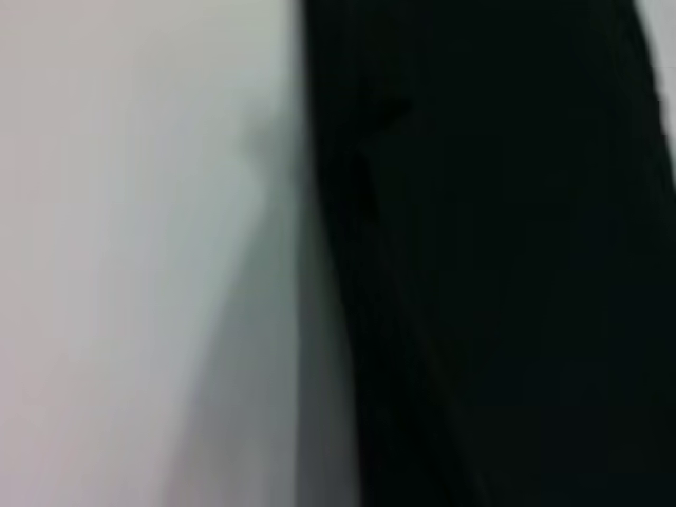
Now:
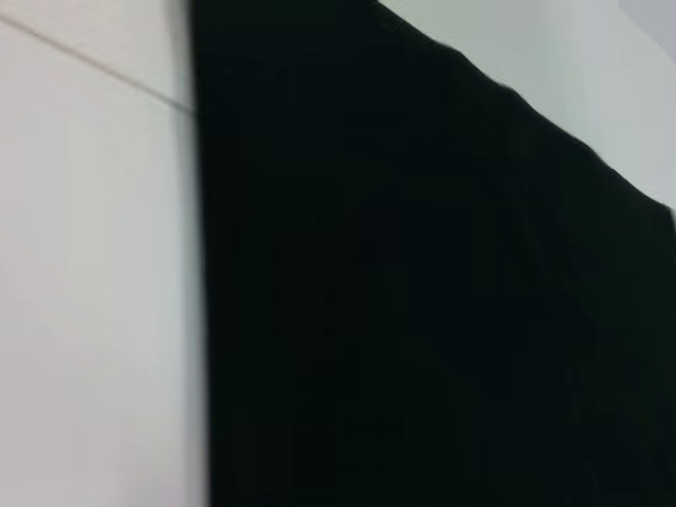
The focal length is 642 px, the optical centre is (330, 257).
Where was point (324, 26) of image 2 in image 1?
out of view
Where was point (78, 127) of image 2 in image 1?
out of view
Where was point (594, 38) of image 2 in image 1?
out of view
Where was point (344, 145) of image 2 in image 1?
out of view
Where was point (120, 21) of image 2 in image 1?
out of view
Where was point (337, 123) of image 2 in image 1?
out of view
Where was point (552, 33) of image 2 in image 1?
out of view
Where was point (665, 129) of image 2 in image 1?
out of view
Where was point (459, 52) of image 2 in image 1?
out of view
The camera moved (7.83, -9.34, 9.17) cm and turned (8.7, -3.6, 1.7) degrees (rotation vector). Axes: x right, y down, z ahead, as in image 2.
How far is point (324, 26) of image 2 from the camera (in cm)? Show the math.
Same point in image 1: out of view, so can't triangulate
Depth by eye ~ 39.3 cm
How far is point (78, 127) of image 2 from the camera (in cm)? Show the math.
Same point in image 1: out of view, so can't triangulate
Depth by eye ~ 25.2 cm
